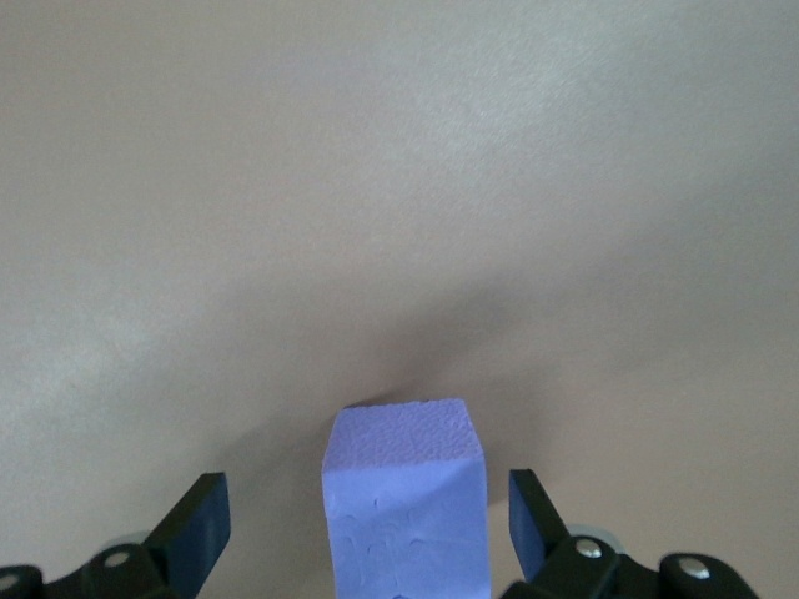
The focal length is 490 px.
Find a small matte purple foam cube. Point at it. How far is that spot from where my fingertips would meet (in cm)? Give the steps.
Where the fingertips would meet: pixel (370, 477), depth ≈ 16.4 cm
Small matte purple foam cube: pixel (403, 471), depth ≈ 16.5 cm
Forward = object depth - fingertip depth = 16.5 - 16.4 = 0.1 cm
Right of the fingertips ≈ 1.1 cm
Down from the fingertips ≈ -0.2 cm
Straight-line distance = sqrt(forward^2 + right^2 + down^2) = sqrt(0.1^2 + 1.1^2 + (-0.2)^2) = 1.1 cm
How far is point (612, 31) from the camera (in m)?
0.206
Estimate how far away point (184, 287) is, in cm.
21.9
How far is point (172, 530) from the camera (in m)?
0.115
